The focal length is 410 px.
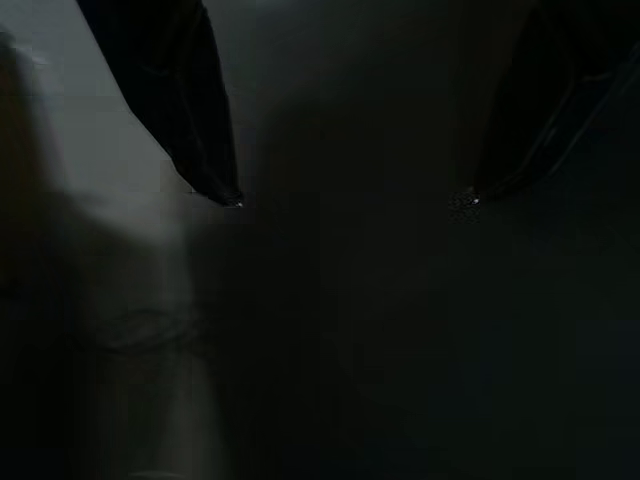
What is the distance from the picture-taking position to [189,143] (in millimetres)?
79

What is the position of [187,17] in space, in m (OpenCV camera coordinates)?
(-0.022, -0.037, 0.068)

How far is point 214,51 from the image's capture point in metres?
0.083

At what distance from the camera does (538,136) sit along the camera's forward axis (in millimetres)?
80

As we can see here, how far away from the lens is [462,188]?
0.350 ft

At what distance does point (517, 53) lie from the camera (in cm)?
8.3

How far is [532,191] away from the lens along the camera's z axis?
0.102 meters

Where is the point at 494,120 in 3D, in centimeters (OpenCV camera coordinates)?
(4.0, -2.6, 9.2)

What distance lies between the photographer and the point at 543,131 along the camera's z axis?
7.8 centimetres

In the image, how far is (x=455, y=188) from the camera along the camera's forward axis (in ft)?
0.351

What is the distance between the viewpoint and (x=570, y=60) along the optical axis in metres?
0.069

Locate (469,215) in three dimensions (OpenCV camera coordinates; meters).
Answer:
(0.039, -0.005, 0.106)
